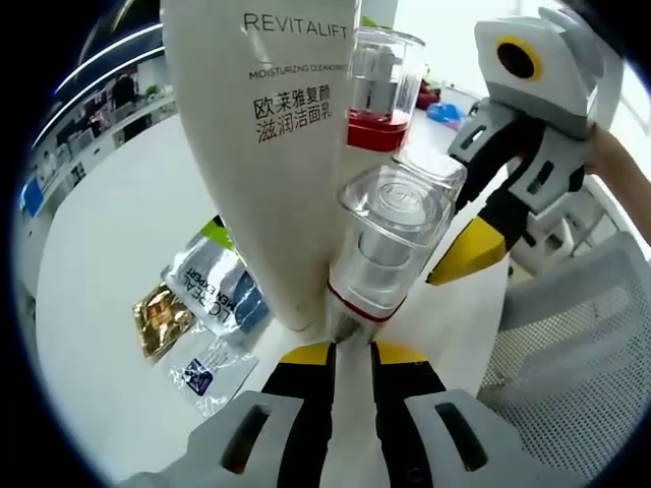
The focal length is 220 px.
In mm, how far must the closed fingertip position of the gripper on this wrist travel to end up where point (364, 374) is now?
38

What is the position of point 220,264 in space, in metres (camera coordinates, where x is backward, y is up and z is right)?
(-0.166, -0.013, -0.111)

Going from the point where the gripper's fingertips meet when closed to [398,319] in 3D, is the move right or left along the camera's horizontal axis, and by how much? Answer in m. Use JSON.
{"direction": "right", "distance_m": 0.043}

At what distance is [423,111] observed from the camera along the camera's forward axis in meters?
0.65

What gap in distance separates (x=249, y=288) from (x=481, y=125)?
210mm

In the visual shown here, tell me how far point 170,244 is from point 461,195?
0.879 ft

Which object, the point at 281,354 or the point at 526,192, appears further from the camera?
the point at 281,354

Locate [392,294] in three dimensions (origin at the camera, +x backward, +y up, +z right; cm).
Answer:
(-6.7, -1.4, 1.4)

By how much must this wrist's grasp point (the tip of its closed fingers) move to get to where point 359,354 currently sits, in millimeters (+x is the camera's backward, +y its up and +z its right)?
(-15, -22, 11)

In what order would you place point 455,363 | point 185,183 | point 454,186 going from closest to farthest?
point 454,186
point 455,363
point 185,183

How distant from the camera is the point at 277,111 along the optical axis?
34 millimetres

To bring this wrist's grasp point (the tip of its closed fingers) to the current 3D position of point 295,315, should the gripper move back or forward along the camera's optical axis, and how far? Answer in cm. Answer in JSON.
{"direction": "back", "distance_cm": 2.5}

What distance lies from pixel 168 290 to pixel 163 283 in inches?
0.50

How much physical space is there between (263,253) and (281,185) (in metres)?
0.02

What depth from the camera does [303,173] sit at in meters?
0.05

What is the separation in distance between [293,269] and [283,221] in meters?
0.02

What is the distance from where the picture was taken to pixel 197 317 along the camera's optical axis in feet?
0.44

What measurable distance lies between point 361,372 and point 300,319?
0.211 feet

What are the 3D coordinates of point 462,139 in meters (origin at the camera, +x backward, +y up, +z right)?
(-0.115, 0.074, 0.077)

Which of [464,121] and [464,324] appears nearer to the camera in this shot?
[464,324]

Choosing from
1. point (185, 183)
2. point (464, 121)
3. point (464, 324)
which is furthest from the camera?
point (464, 121)

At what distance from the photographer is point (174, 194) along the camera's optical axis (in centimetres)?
22.3

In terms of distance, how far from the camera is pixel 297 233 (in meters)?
0.07

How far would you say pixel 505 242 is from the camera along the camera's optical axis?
84 mm

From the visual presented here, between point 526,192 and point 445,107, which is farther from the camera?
point 445,107

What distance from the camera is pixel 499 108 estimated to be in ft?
0.31

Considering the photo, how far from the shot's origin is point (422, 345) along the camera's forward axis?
5.75 inches
